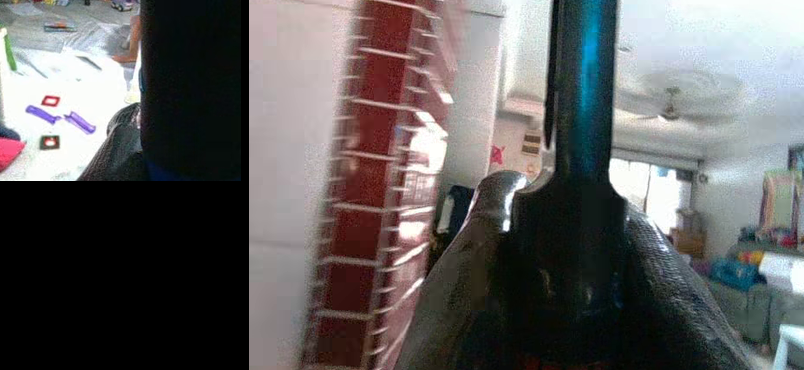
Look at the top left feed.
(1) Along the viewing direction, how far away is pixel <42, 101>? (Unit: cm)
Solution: 144.5 centimetres
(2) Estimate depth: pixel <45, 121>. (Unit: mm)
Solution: 1330 millimetres
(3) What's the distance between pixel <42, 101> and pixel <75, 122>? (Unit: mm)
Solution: 209 millimetres
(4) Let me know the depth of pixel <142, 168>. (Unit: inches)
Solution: 2.4 inches
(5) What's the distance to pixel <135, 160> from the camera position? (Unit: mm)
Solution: 61 millimetres
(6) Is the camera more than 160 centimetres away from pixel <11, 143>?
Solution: no
